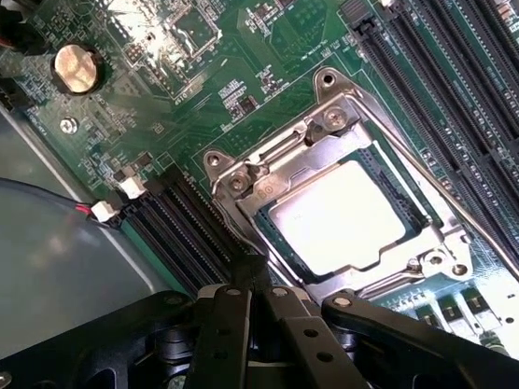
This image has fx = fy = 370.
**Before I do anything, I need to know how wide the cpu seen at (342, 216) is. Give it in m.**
Just about 0.042 m.

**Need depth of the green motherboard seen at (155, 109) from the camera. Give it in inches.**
Somewhere near 6.2 in.

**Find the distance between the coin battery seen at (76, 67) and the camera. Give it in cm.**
I'd estimate 15.5 cm.

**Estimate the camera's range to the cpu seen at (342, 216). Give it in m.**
0.146 m from the camera.

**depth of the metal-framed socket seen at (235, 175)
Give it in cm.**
15.2 cm, roughly.

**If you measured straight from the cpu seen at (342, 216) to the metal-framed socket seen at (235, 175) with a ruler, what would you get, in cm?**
It comes to 4.6 cm.

